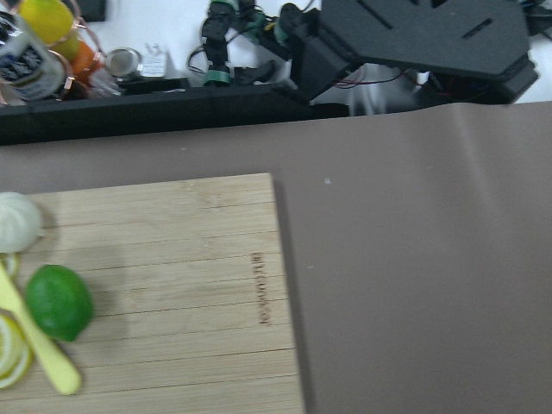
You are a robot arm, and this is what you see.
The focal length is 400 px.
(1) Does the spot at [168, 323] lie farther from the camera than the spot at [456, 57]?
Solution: No
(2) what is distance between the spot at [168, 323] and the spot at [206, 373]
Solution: 5.7 centimeters
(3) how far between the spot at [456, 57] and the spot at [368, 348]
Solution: 32.1 centimeters
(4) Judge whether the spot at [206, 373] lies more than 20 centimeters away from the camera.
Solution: Yes
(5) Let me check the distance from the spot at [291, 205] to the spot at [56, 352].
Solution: 26.3 centimeters
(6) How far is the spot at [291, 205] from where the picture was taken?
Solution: 42.8 centimeters
